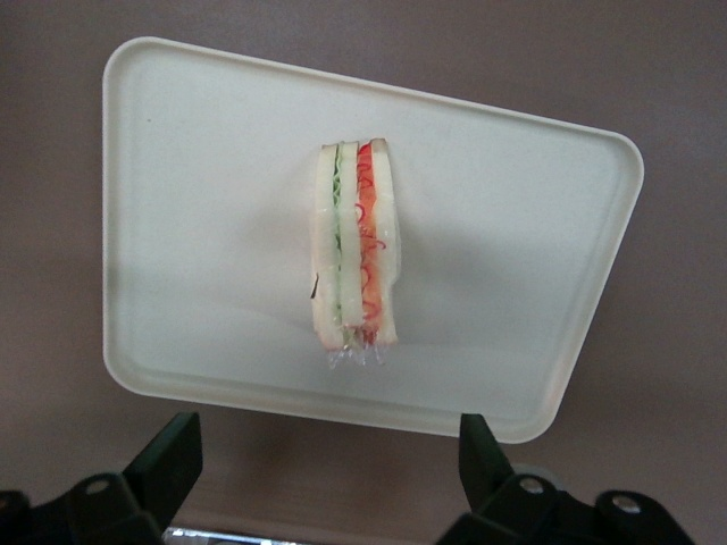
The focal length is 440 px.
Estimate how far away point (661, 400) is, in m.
0.388
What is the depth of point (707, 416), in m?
0.395
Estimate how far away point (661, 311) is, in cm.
36.0
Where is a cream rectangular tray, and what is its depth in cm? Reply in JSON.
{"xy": [516, 201], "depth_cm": 32.6}
